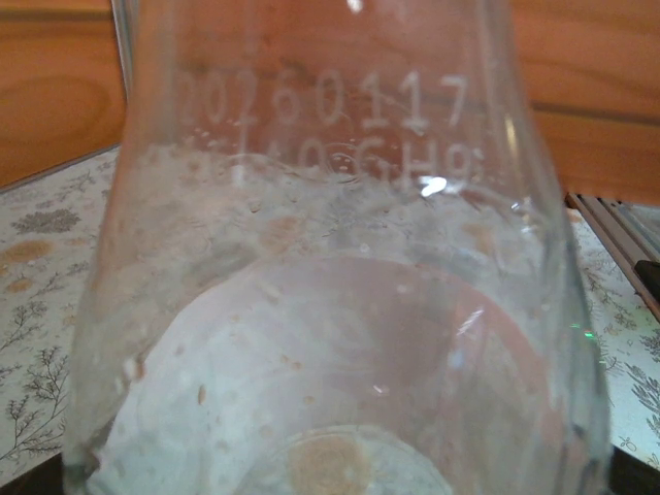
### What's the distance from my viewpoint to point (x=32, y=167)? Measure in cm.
It's roughly 55.4cm from the lens.

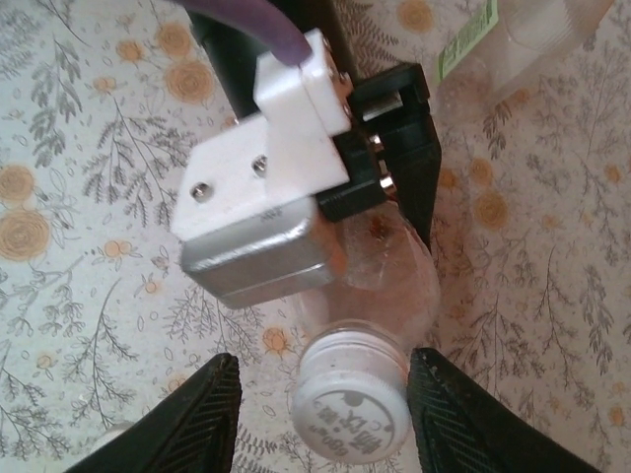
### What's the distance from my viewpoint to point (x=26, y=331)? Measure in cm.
It's roughly 27.8cm from the lens.

